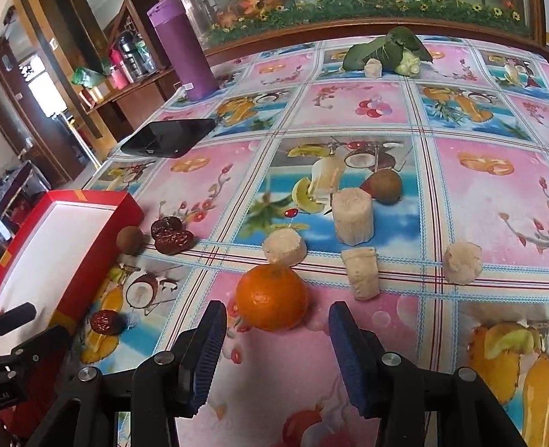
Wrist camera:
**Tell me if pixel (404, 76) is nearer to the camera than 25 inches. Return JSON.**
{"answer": true}

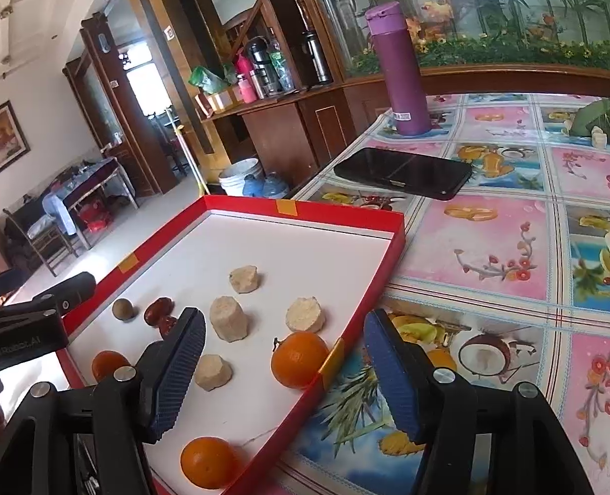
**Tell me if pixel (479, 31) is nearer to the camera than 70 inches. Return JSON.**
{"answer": true}

